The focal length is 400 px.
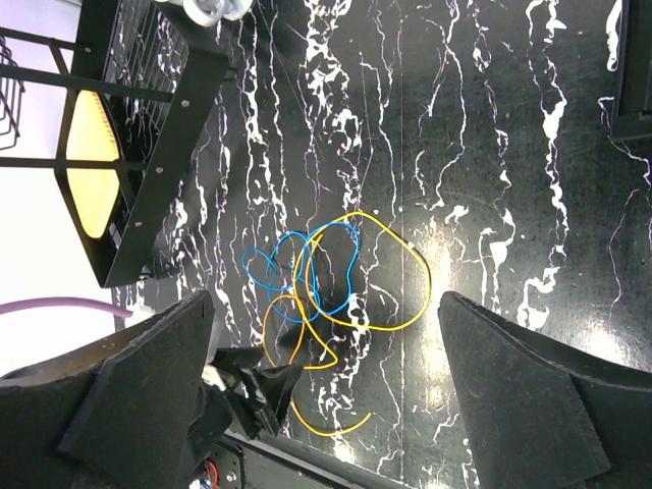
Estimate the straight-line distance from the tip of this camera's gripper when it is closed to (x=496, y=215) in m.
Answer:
0.24

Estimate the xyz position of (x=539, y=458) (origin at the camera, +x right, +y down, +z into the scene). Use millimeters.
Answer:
(42, 42, 79)

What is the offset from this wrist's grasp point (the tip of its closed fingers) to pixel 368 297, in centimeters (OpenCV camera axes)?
(4.1, 3.2, 26.6)

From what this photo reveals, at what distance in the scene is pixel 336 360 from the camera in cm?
44.9

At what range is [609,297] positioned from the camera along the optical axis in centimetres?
29.4

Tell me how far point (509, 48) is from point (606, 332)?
9.14 inches

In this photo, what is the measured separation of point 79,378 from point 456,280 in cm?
32.9

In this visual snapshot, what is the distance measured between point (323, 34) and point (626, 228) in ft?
1.07

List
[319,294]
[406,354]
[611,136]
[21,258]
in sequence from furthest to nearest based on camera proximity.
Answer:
[21,258] > [319,294] > [406,354] > [611,136]

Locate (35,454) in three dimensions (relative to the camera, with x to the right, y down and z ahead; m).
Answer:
(-0.045, 0.032, 0.061)

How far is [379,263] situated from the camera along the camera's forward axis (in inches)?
15.87

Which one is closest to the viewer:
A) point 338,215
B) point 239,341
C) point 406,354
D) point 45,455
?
point 45,455

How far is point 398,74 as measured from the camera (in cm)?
36.7

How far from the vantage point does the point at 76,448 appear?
6.9 cm

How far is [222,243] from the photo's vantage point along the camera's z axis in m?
0.54

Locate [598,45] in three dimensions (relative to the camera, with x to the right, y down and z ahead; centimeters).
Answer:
(19.1, -14.5, 28.0)

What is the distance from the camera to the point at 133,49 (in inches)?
23.72

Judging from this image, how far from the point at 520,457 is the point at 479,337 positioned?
0.03m

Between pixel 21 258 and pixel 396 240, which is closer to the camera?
pixel 396 240

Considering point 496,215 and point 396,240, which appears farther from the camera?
point 396,240

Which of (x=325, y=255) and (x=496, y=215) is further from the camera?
(x=325, y=255)

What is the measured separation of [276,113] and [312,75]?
0.06 metres

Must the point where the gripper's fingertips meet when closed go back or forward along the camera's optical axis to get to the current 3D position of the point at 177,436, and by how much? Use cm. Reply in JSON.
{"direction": "back", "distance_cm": 3.4}

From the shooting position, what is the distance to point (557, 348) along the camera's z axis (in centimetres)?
9.0

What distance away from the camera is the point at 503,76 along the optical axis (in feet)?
1.04

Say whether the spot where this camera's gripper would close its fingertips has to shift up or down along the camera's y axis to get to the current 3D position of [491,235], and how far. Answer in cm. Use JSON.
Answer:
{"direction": "up", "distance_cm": 3.0}

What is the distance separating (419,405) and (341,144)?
0.906 ft
